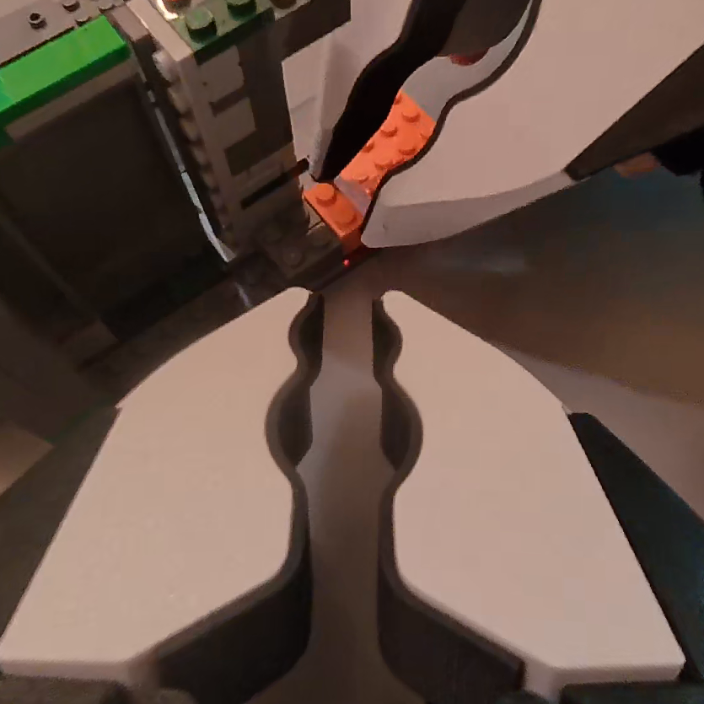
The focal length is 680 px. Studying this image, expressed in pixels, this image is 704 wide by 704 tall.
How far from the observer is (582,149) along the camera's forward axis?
4.73 inches

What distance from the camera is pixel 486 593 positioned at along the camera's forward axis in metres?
0.070

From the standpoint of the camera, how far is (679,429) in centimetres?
16.3

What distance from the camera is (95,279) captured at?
150 mm

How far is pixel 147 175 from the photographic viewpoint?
0.451 feet

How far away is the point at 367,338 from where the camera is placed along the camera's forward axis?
0.567ft

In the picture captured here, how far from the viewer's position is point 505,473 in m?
0.085

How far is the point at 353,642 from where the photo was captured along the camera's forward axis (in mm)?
147

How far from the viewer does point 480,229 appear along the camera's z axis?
183 mm
